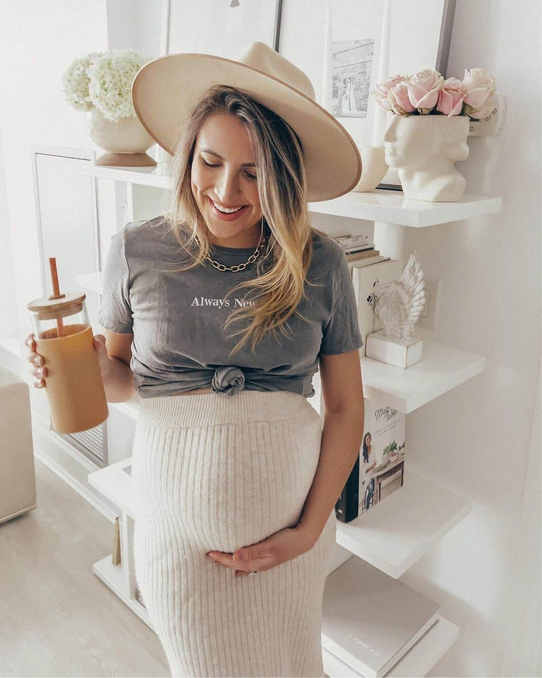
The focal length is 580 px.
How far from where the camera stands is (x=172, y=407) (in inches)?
41.3

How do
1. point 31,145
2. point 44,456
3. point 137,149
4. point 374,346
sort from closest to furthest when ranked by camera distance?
point 374,346 < point 137,149 < point 31,145 < point 44,456

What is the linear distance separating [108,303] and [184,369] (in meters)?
0.21

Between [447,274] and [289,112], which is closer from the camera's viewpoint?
[289,112]

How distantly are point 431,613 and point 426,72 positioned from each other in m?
1.24

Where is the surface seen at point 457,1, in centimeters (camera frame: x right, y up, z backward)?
(38, 68, -117)

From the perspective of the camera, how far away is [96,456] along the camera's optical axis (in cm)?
259

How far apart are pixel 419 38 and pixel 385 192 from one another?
0.32m

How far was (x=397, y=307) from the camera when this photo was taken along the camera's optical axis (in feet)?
3.92

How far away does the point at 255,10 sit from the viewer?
1541mm

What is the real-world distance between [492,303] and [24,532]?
6.80ft

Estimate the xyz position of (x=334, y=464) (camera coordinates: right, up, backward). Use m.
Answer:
(0.12, -0.24, -1.12)

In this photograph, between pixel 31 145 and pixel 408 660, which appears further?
pixel 31 145

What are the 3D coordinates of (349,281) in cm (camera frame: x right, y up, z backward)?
(15, 11, -109)

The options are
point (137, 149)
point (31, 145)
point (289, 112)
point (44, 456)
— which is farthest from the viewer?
point (44, 456)

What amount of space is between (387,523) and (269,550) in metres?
0.41

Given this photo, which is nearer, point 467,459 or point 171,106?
point 171,106

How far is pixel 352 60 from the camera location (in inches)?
52.2

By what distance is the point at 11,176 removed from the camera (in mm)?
2744

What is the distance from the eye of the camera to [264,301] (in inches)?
40.4

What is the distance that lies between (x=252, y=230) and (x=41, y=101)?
1.74 meters

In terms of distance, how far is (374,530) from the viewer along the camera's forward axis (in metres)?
1.31

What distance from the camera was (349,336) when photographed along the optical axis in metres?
1.10
